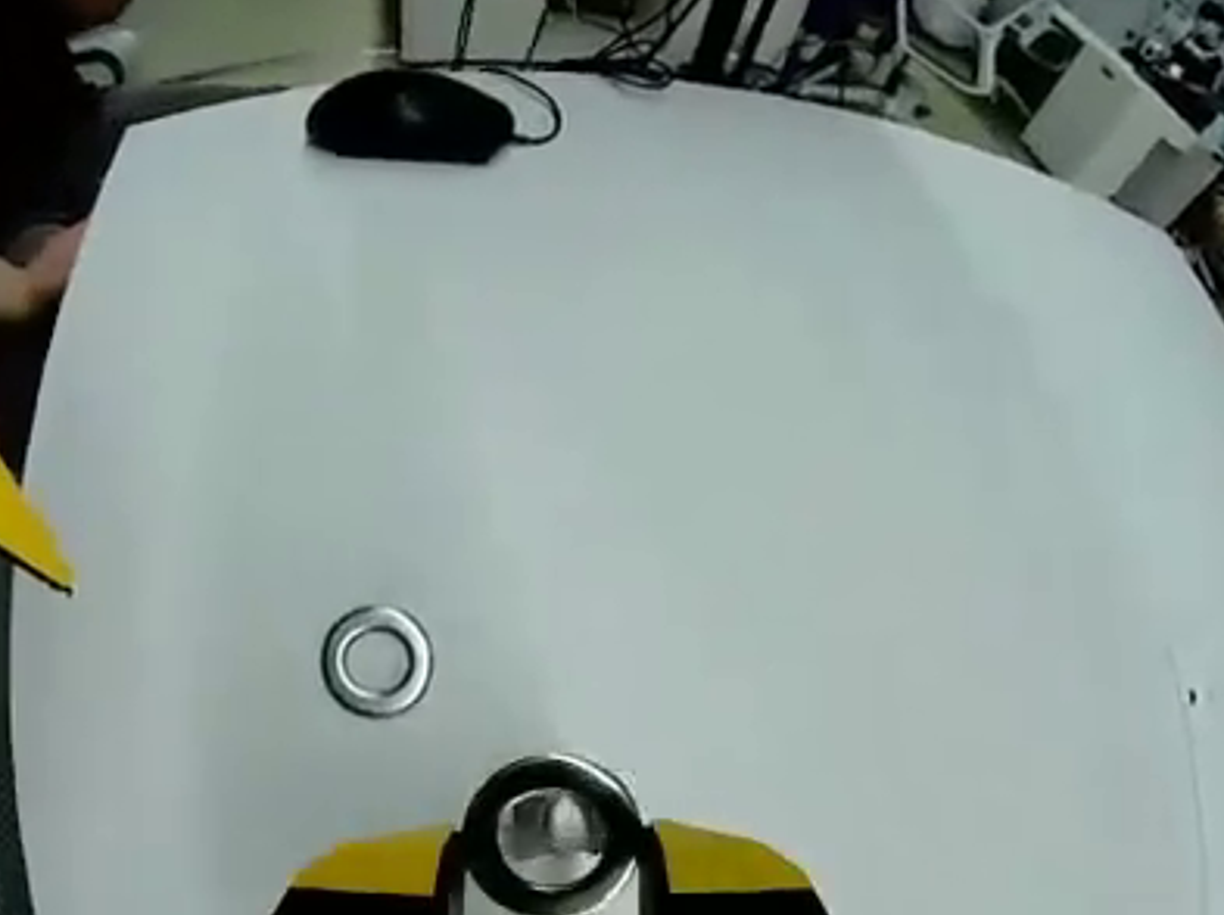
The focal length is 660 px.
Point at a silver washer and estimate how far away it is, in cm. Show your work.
Pixel: (356, 698)
Opposite edges: (322, 662), (431, 662)
Size in the image = 431 - 322 = 109 px
Physical size ≈ 3.6 cm
Depth = focal length × physical size / size in the image = 660 × 3.6 / 109 = 21.8 cm
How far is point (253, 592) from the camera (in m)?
0.211
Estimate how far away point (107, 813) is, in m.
0.176
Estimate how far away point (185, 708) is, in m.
0.194
